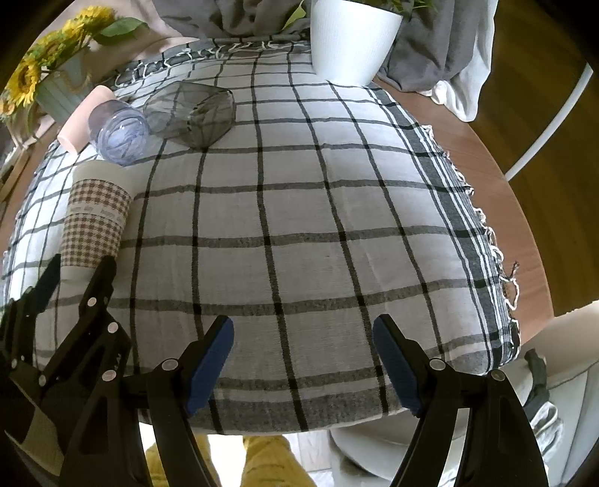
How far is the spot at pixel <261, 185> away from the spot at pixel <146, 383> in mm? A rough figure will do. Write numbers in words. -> One hundred seventy-four millimetres.
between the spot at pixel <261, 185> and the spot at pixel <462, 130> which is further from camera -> The spot at pixel <462, 130>.
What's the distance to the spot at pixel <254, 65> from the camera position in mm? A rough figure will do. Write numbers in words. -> Three hundred four millimetres.
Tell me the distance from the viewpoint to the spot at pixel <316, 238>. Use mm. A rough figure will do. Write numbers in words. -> One hundred seventy-eight millimetres.
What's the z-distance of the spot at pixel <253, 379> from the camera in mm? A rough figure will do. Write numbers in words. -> One hundred thirty-five millimetres.
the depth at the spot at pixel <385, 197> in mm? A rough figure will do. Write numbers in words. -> Two hundred one millimetres.
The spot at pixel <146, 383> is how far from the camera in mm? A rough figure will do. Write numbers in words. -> Fifty-seven millimetres.
